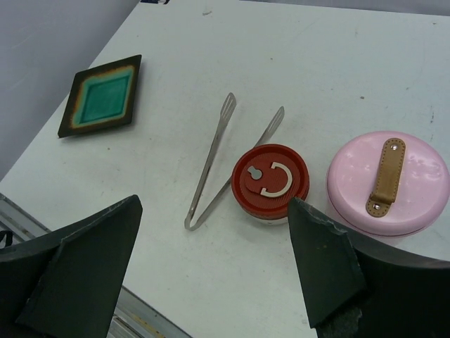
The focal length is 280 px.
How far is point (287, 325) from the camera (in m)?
0.381
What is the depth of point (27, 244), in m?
0.085
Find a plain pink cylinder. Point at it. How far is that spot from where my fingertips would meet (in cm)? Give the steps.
Where the fingertips would meet: at (213, 203), depth ≈ 14.9 cm
Plain pink cylinder: at (424, 186), depth ≈ 24.7 cm
Forward = object depth - fingertip depth = 24.7 - 14.9 = 9.8 cm
Right of the fingertips ≈ 18.7 cm
Down from the fingertips ≈ -0.5 cm
Total distance = sqrt(forward^2 + right^2 + down^2) = sqrt(9.8^2 + 18.7^2 + (-0.5)^2) = 21.1 cm
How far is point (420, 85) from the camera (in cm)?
46.8
